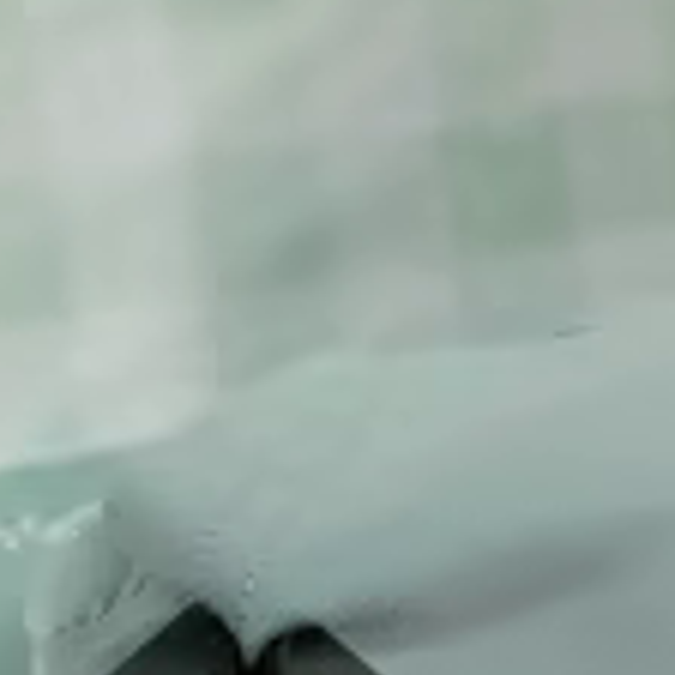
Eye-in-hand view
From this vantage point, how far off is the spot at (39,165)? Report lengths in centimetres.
roughly 41.3 cm
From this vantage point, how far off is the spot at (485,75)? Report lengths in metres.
roughly 0.450 m
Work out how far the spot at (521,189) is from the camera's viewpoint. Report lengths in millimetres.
roughly 450 mm
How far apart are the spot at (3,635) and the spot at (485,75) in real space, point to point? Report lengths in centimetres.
roughly 22.1 cm
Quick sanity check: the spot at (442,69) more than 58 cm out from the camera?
no
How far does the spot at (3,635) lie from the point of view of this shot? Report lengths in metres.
roughly 0.401 m
